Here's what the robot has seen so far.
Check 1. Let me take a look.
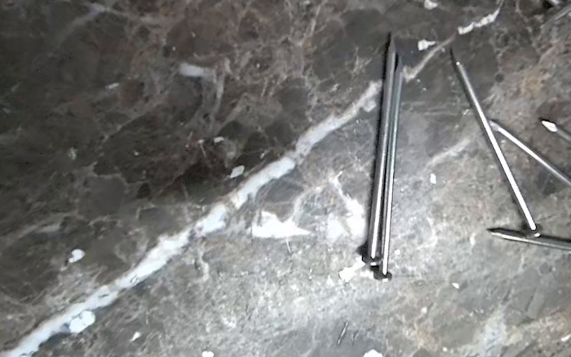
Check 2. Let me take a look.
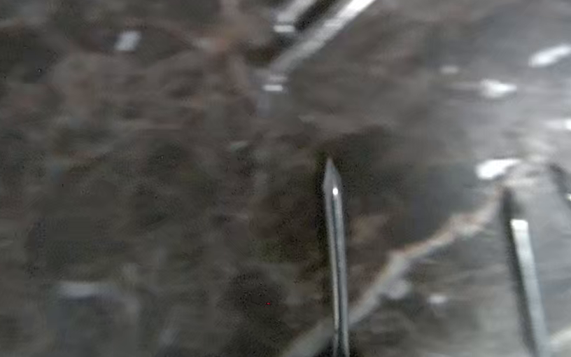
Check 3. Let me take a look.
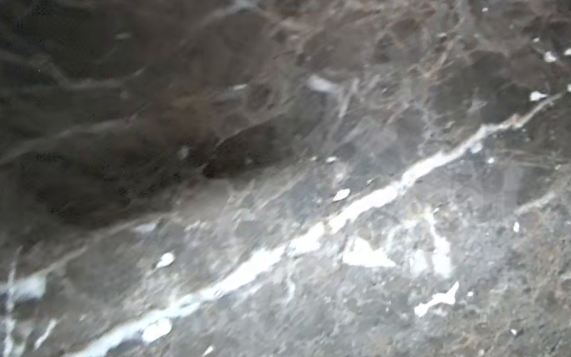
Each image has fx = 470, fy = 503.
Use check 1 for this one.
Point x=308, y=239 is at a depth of 16.9 centimetres.
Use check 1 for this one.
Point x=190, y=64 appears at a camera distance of 15.1 centimetres.
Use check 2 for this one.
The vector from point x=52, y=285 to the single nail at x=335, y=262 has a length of 5.3 centimetres.
